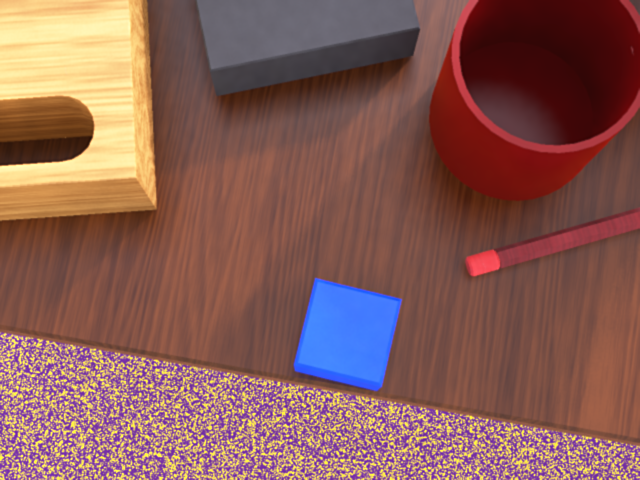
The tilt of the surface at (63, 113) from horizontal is 90 degrees.
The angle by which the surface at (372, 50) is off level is 90 degrees.
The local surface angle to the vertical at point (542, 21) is 0 degrees.
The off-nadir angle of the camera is 11 degrees.
